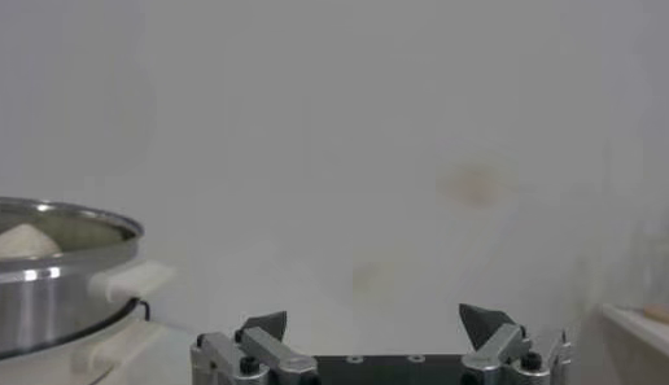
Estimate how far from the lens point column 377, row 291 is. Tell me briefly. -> Maybe 70.8 cm.
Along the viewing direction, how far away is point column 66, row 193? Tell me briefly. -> Close to 75.5 cm.
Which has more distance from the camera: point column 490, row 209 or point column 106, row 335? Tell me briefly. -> Probably point column 490, row 209.
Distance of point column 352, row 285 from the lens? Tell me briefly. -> 71.0 cm, roughly.
